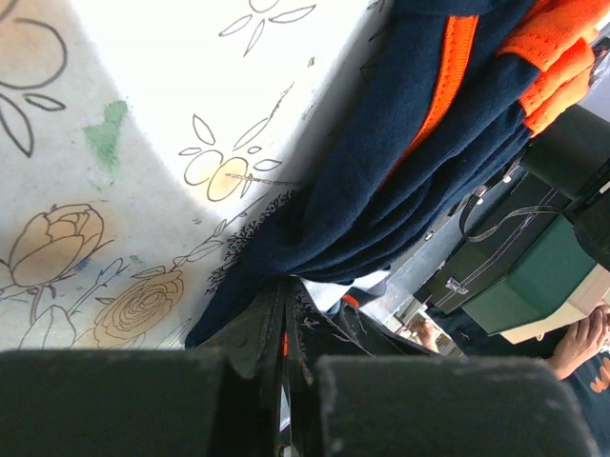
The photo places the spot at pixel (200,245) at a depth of 10.7 cm.
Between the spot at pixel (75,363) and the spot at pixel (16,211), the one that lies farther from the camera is the spot at pixel (16,211).
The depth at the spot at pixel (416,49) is 9.2 cm.
